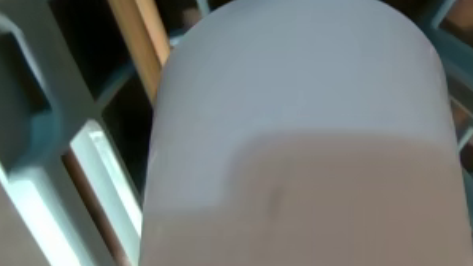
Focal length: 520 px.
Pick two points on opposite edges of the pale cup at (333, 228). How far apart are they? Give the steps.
Real span ~ 5.4 cm
Opposite edges: (143, 228), (469, 228)
Span in the image = 469 - 143 = 326 px
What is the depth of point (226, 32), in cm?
9.5
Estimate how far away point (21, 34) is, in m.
0.11
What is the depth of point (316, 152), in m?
0.08
